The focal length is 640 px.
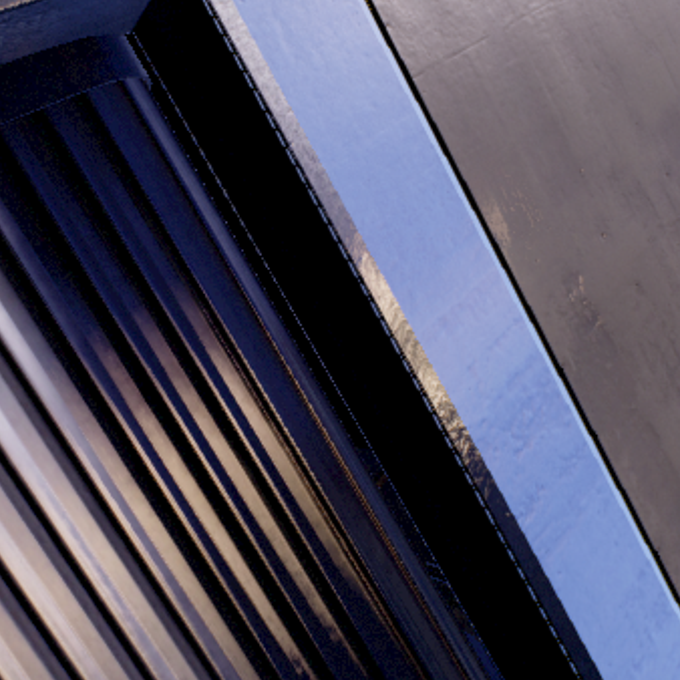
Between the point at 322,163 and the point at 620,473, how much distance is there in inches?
59.0

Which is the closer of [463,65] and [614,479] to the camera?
[463,65]

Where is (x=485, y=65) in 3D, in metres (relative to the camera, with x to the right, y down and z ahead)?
(0.48, -0.93, 2.13)

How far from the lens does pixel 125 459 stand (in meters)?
1.75

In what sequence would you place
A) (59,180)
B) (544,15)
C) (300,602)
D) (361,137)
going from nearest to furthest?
(59,180), (361,137), (300,602), (544,15)

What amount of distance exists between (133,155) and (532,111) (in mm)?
1373

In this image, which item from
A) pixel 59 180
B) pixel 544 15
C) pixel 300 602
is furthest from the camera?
pixel 544 15

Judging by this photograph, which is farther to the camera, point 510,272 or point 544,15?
point 544,15

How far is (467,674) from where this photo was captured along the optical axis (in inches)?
97.0

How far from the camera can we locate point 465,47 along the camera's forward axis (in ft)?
6.82

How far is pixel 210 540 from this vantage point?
189 centimetres

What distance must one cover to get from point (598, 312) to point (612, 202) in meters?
0.44

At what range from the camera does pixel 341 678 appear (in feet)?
6.94

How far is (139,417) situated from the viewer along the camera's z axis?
1777 mm

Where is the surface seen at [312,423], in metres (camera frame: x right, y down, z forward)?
(-0.10, 0.26, 2.13)

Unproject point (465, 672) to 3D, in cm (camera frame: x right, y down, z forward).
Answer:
(42, 114, 246)

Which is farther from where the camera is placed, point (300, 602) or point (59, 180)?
point (300, 602)

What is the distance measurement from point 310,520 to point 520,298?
0.97 meters

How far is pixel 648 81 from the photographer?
2.64m

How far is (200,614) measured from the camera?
187cm

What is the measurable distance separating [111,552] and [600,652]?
5.15ft

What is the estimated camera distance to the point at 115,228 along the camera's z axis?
175cm

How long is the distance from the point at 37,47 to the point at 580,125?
187cm
